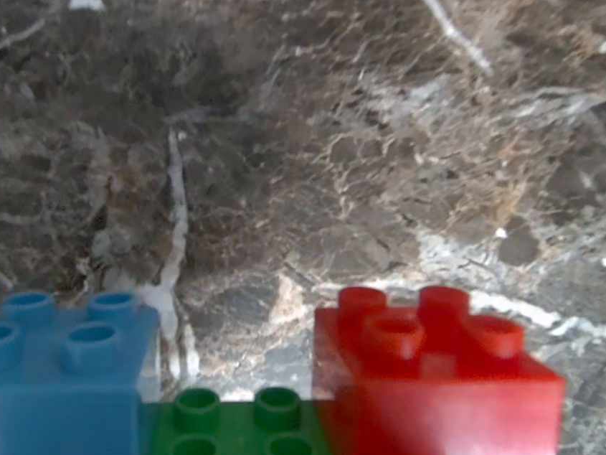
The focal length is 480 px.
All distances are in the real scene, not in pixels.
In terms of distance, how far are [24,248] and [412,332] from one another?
0.351 feet

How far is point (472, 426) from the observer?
76mm

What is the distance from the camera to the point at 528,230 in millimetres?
184

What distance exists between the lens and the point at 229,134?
144 millimetres

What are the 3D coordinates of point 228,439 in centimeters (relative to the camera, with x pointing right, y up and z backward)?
(-1.4, -3.6, -8.6)

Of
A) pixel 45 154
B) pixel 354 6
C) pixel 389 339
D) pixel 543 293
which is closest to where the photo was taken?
pixel 389 339

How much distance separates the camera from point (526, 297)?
0.611 ft

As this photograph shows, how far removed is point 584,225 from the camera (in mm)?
192

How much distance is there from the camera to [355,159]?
15.9cm

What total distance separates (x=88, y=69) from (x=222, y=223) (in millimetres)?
56

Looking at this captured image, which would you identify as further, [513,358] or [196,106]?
[196,106]

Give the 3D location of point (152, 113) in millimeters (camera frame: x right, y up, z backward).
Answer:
(-44, 31, -135)

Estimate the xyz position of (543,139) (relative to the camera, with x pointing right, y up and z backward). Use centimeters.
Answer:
(8.1, 2.9, -18.2)

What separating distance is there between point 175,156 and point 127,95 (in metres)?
0.021

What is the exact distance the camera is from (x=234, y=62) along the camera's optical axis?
14.2 cm

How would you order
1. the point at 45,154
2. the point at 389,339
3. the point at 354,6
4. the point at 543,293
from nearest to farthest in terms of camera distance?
the point at 389,339 < the point at 45,154 < the point at 354,6 < the point at 543,293

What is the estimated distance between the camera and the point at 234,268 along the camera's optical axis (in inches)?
5.83

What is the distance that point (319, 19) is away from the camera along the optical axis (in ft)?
0.492

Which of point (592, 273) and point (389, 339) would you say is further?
point (592, 273)

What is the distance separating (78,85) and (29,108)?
0.048 ft

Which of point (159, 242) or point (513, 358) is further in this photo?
point (159, 242)

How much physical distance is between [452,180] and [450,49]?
40 millimetres

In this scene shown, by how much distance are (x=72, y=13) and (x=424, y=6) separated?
108mm
